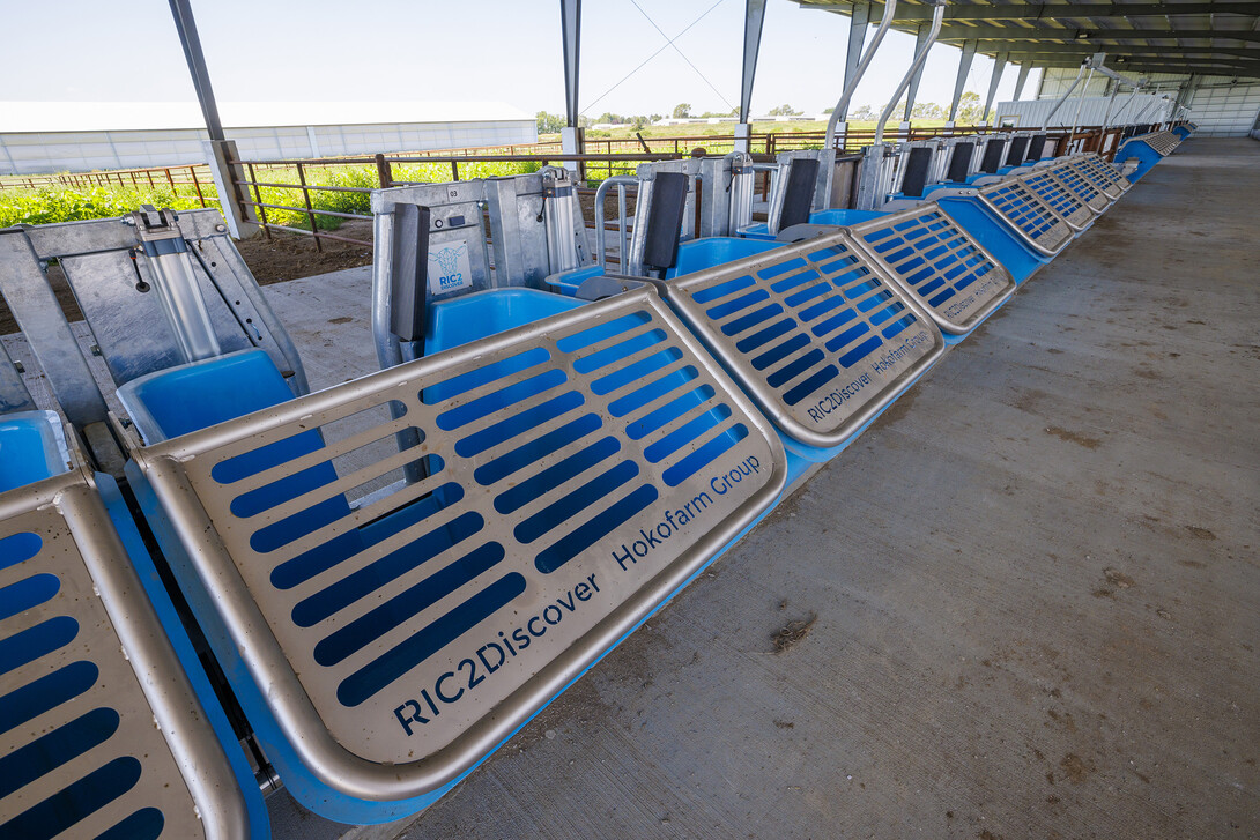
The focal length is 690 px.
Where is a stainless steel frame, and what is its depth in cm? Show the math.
Position in the image: (570, 644)
Edges: (222, 648), (751, 407)
Size in the image = √((751 - 222)² + (648 - 407)²) = 581 px
Real size ≈ 77.3 cm
Distance from the camera = focal length · real size / size in the image = 690 · 77.3 / 581 = 91.8 cm
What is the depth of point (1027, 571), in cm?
136.0
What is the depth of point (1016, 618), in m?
1.254
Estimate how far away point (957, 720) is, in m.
1.083
